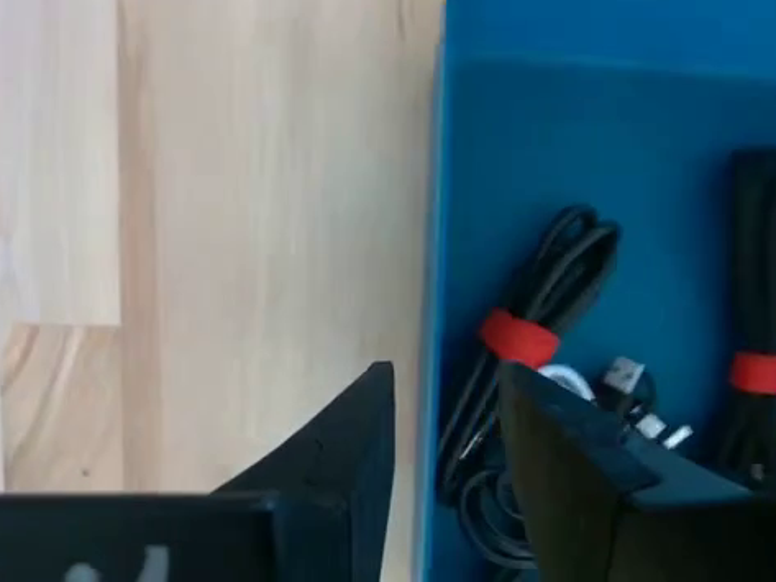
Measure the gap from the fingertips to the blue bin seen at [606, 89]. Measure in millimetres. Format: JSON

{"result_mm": 162}

